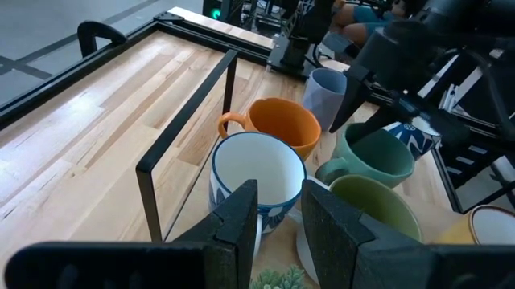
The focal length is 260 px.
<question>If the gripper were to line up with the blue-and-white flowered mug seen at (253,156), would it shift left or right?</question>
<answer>Left, that's it.</answer>
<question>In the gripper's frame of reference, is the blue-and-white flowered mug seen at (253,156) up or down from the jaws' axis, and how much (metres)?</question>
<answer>It's 0.038 metres down.</answer>
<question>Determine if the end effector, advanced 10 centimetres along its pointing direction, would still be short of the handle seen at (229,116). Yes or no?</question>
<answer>yes</answer>
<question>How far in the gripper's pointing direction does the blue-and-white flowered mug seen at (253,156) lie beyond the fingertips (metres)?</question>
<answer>0.133 metres.</answer>
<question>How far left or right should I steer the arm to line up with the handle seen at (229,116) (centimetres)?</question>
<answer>Close to 4.6 centimetres to the left.</answer>
